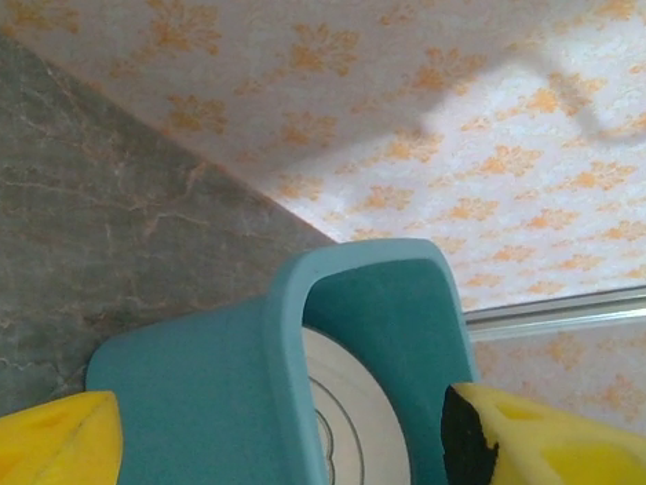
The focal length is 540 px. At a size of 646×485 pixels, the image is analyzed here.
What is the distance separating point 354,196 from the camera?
0.561 m

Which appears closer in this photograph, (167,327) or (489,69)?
(167,327)

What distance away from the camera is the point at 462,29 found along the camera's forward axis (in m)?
0.357

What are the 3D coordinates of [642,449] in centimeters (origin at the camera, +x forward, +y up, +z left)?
(7.2, -2.6, -4.0)

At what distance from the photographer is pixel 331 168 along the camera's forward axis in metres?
0.512

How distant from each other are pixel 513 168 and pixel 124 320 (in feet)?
1.208

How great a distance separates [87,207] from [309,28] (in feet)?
0.643

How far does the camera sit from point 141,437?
0.972 ft

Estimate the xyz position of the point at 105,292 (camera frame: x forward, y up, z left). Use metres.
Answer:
(0.366, -0.035, 0.151)

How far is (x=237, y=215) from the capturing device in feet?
1.664

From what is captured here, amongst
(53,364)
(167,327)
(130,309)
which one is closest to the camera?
(167,327)

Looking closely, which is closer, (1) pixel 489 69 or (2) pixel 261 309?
(2) pixel 261 309

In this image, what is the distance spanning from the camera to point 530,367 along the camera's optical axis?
2.820ft

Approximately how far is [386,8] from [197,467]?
0.943ft

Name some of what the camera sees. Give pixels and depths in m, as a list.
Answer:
- plastic bin (203,431): 0.266 m

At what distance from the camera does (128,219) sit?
397 millimetres

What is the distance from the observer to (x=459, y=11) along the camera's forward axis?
1.125 ft

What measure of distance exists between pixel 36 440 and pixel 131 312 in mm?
326
